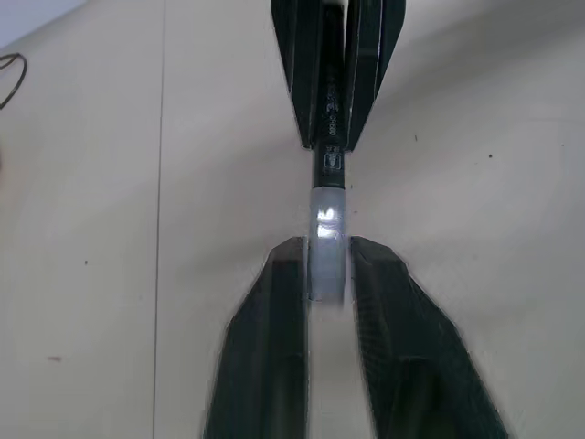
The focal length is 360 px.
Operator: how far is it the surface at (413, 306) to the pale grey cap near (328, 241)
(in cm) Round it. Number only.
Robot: 3
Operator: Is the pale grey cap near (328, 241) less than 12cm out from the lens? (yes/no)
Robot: yes
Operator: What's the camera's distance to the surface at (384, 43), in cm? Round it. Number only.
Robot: 10
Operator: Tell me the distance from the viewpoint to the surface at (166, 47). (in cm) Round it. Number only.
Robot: 37
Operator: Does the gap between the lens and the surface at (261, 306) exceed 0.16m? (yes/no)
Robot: no
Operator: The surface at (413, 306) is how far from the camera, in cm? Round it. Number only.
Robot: 7
